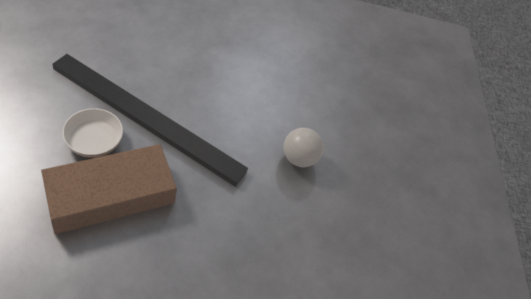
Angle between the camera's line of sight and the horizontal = 52 deg
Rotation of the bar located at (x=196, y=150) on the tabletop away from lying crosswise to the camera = 30 deg
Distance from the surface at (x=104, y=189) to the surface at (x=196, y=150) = 11.0 cm
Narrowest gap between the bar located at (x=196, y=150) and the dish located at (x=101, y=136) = 1.8 cm
